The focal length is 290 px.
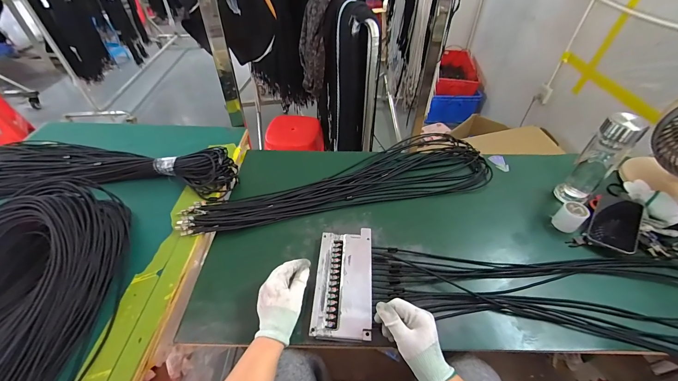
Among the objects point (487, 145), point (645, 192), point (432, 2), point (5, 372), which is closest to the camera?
point (5, 372)

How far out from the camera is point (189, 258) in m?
0.559

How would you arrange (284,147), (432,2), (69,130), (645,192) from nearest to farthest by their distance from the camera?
(645,192) → (69,130) → (432,2) → (284,147)

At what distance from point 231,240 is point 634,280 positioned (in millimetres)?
778

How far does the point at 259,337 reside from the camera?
0.436 m

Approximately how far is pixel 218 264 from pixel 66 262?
0.223 m

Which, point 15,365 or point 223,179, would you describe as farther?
point 223,179

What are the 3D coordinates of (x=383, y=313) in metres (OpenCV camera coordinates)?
(0.065, 0.183, 0.434)

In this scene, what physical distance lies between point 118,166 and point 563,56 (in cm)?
177.2

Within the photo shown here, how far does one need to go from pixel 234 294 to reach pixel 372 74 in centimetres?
77.4

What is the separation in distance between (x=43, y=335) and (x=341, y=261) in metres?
0.452

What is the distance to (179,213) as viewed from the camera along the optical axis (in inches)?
24.44

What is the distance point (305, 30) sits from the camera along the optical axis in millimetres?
1146

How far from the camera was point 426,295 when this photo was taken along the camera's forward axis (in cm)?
52.3

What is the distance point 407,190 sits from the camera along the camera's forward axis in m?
0.707

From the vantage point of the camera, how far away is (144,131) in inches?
34.11

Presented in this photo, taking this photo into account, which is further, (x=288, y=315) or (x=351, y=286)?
(x=351, y=286)

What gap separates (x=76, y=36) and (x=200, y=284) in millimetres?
2157

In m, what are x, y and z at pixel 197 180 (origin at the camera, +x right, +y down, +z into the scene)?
(-0.324, -0.024, 0.670)

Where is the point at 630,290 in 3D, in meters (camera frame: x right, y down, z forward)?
(0.530, 0.182, 0.533)

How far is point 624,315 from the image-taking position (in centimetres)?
51.2

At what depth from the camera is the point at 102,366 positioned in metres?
0.430

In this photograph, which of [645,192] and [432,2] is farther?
[432,2]
